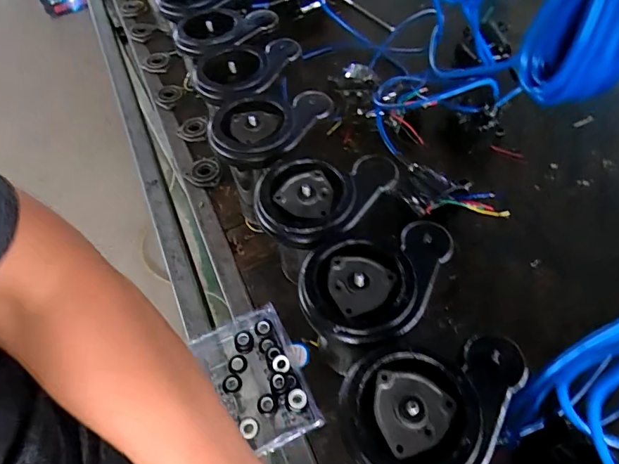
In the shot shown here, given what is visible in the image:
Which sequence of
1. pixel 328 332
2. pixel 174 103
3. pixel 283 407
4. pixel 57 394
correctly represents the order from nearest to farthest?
1. pixel 57 394
2. pixel 328 332
3. pixel 283 407
4. pixel 174 103

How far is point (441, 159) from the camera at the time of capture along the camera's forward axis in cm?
72.0

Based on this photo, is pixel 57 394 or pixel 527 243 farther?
pixel 527 243

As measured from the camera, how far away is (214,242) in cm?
66.6

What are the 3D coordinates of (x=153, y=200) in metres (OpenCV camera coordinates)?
(-0.276, -0.055, 0.731)

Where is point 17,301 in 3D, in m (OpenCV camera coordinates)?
(-0.176, 0.042, 0.249)

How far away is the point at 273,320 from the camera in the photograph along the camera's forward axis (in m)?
0.568

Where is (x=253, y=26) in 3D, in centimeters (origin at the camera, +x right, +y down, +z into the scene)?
(-9.3, -34.3, 69.6)

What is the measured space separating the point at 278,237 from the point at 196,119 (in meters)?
0.465

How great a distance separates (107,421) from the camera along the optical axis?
27.0 centimetres

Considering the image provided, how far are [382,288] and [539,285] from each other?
31.7 centimetres

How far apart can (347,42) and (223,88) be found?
48.8cm

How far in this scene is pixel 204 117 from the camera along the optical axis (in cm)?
82.0

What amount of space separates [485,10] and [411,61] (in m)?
0.157

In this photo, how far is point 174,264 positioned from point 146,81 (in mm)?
493

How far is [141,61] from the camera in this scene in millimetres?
939

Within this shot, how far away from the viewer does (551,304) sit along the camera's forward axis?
583mm

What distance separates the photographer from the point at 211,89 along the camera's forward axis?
0.607m

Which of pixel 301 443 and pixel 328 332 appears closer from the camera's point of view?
pixel 328 332

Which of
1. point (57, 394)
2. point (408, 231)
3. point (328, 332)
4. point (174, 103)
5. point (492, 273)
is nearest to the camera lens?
point (57, 394)

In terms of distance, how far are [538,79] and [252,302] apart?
1.490 ft

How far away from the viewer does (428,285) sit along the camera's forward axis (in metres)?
0.403
